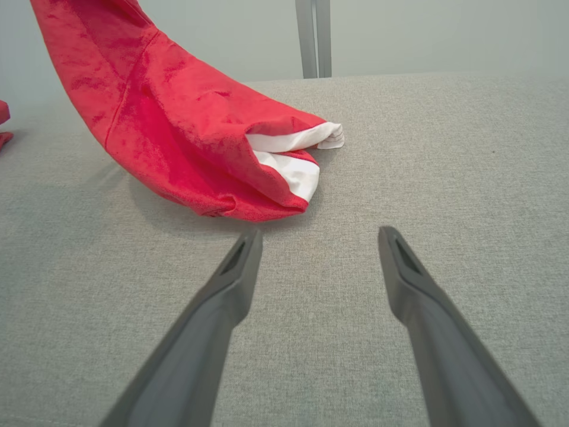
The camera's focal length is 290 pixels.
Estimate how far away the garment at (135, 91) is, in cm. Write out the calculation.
Physical size ≈ 24.0 cm
Endpoints: (42, 34), (310, 197)
Apparent size = sqrt((310 - 42)^2 + (197 - 34)^2) = 314 px
Depth = focal length * physical size / apparent size = 290 * 24.0 / 314 = 22.2 cm
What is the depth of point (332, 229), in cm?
25.0
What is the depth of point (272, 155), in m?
0.256
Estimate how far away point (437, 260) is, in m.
0.227
